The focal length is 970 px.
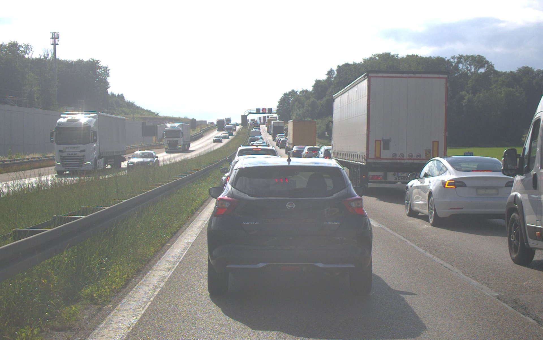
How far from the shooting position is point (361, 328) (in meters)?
8.49

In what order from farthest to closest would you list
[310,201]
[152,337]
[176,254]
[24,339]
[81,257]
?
[176,254], [81,257], [310,201], [152,337], [24,339]

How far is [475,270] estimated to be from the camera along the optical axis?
12678 millimetres

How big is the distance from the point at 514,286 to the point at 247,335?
428 centimetres

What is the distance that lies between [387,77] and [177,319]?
22445 mm

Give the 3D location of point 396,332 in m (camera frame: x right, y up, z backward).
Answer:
(1.10, -1.43, -8.38)

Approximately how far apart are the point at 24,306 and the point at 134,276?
328cm

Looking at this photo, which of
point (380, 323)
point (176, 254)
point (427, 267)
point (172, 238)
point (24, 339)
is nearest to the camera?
point (24, 339)

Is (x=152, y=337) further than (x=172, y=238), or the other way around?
(x=172, y=238)

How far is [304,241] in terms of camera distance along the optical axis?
9697 millimetres

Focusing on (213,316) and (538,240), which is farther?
(538,240)

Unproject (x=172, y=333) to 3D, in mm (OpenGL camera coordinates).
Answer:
(-818, -1390, -8146)

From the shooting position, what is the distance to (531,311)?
31.2ft

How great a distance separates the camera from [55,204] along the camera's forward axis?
13082 mm

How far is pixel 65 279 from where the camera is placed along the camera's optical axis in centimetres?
1010

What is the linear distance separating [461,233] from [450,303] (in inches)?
343

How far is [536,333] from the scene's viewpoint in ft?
27.0

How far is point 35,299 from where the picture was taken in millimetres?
8833

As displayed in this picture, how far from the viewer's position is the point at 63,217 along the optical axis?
1203 centimetres

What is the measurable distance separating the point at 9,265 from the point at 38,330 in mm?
755

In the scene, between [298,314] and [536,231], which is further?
[536,231]

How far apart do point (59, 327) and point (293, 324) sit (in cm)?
205

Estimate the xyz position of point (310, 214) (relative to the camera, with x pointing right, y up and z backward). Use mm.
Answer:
(411, -476, -9699)
